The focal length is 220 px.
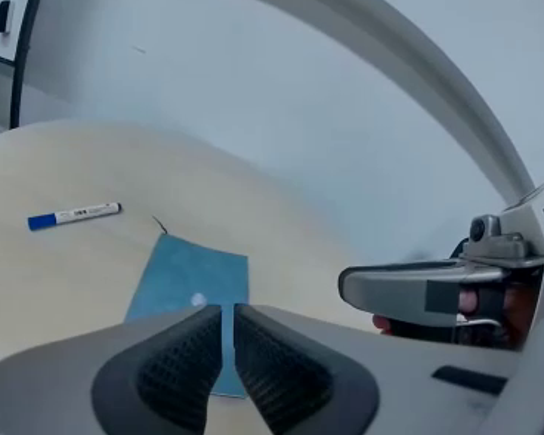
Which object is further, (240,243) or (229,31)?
(229,31)

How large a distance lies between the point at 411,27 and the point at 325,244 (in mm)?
883

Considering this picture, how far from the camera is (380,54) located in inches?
30.21

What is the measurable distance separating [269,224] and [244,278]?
0.745 ft

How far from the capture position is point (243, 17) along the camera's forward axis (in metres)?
0.660

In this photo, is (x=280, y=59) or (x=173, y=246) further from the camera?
(x=280, y=59)

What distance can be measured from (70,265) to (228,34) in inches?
36.02

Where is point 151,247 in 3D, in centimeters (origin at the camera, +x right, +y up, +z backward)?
(-18.5, -5.0, -31.4)

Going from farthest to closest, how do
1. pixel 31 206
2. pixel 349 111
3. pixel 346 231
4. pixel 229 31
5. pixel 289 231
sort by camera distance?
1. pixel 346 231
2. pixel 349 111
3. pixel 229 31
4. pixel 289 231
5. pixel 31 206

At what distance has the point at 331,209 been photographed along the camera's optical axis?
1.098 metres

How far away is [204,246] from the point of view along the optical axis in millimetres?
381

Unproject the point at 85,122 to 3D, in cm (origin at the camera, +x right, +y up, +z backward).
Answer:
(-56.4, 28.8, -49.7)

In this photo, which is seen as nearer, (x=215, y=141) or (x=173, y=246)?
(x=173, y=246)

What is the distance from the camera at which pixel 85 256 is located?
23.5cm

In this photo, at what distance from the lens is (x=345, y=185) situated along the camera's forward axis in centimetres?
104.0

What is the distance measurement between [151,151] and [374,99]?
90.2cm

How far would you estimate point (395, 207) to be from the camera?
1.131 metres

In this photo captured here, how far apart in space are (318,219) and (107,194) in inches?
24.80

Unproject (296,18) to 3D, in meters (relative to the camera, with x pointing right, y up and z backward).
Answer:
(0.125, 0.759, -0.680)

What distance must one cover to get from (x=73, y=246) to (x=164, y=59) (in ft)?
2.777

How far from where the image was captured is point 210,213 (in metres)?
0.473

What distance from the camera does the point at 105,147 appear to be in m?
0.459

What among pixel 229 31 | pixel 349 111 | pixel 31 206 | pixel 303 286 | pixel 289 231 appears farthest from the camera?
pixel 349 111
